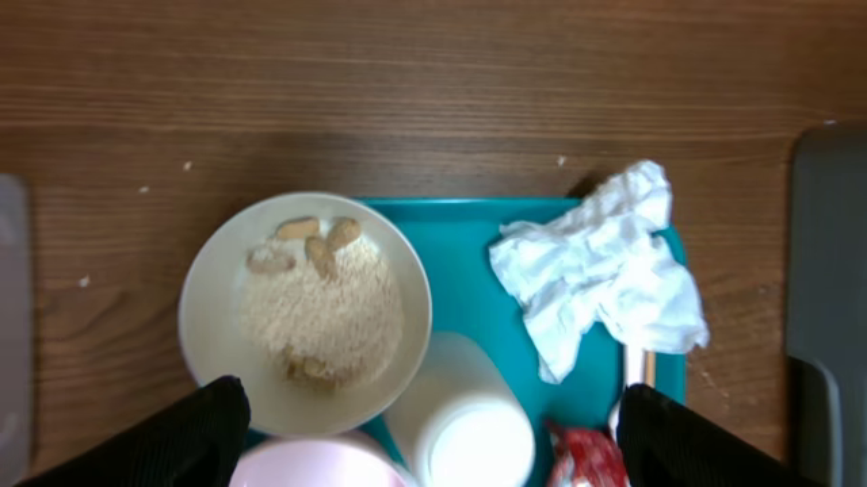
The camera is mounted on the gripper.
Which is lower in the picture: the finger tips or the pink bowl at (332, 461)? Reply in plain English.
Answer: In the picture, the pink bowl at (332, 461) appears lower than the finger tips.
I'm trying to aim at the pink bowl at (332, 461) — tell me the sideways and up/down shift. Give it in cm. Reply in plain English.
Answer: Getting the TCP in line with the pink bowl takes 5.0 cm left and 11.9 cm down.
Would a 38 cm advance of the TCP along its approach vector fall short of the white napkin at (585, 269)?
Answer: no
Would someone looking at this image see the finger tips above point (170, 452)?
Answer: Yes.
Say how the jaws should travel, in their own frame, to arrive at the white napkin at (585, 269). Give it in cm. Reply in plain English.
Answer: The fingertips will meet the white napkin at (585, 269) after a gripper-frame move of 9.0 cm right, 5.6 cm down and 15.7 cm forward.
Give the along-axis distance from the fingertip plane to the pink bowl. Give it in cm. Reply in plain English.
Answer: Projected onto the approach axis, the distance from the fingertips to the pink bowl comes to 7.6 cm.
